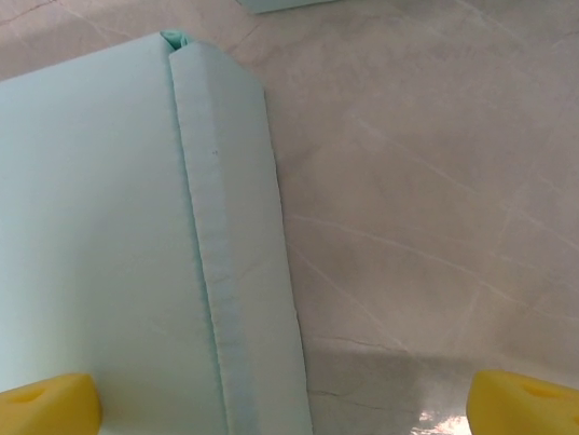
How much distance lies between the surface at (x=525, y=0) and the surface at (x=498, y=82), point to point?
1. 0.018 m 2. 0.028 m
1
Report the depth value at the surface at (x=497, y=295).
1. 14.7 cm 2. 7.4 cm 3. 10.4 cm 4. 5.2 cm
3
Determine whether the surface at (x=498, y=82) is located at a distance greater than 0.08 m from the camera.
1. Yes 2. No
1
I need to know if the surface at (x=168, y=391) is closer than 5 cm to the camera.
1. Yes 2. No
2
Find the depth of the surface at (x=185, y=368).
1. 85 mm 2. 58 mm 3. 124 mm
1
